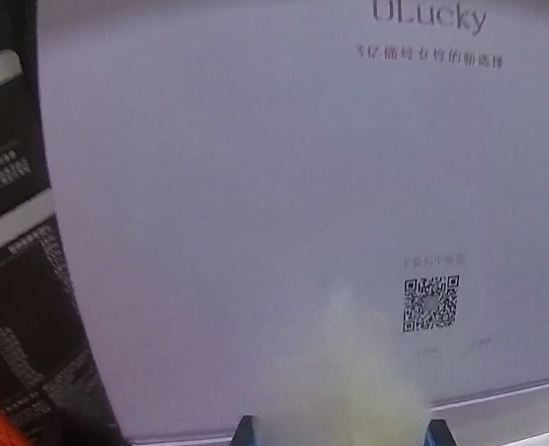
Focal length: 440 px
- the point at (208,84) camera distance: 0.113m
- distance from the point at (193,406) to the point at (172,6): 0.124m
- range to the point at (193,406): 0.137m
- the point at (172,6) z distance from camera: 0.107m
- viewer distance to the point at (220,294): 0.127m
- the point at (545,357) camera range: 0.140m
